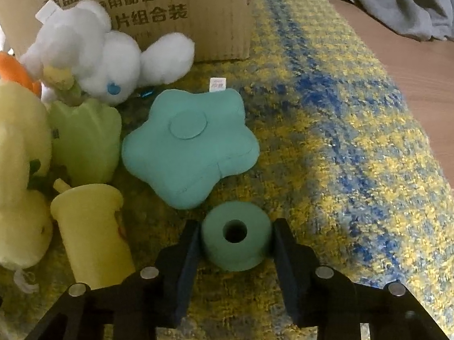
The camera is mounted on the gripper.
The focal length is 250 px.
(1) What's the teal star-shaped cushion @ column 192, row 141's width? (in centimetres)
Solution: 7.4 cm
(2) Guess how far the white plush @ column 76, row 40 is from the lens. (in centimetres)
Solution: 10.4 cm
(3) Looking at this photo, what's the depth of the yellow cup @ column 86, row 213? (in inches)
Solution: 3.8 in
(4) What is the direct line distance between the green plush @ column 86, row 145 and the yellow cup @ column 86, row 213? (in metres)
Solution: 0.039 m
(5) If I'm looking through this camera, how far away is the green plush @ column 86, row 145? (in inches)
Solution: 4.5 in
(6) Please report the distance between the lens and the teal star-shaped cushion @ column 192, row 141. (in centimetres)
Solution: 13.0 cm
